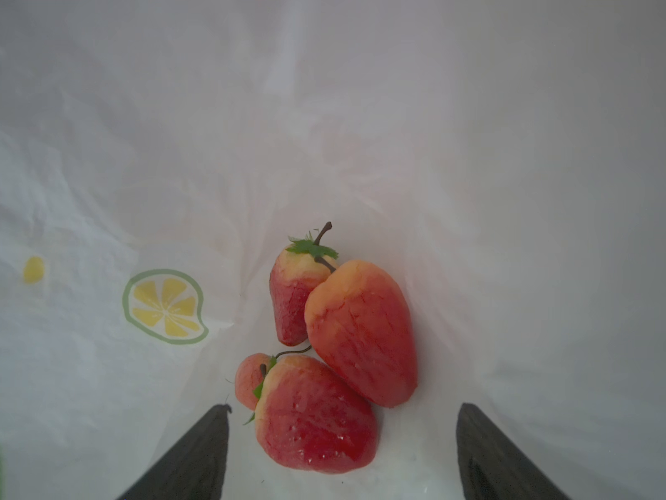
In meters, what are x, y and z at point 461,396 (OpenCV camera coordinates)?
(0.058, 0.063, 0.131)

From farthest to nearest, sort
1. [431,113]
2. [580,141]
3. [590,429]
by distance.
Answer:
[431,113] > [580,141] > [590,429]

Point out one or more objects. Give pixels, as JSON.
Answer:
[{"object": "bag", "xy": [82, 173]}]

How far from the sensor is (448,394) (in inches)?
5.33

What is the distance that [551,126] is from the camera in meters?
0.144

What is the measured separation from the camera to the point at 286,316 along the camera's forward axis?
0.184 meters

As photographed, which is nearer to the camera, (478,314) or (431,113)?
(478,314)

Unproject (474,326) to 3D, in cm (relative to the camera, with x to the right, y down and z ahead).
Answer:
(6.6, 3.4, 13.6)

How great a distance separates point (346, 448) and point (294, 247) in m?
0.114

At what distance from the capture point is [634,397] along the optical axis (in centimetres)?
9.7

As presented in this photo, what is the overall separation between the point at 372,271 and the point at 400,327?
30 mm

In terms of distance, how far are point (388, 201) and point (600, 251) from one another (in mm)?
111

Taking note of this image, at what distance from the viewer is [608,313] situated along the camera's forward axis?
10.8 centimetres

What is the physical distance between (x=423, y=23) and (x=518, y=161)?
153 mm

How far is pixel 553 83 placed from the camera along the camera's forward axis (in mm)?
150

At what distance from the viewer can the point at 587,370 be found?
0.106m

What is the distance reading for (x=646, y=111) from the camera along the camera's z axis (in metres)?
0.121

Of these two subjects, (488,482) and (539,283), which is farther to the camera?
(539,283)
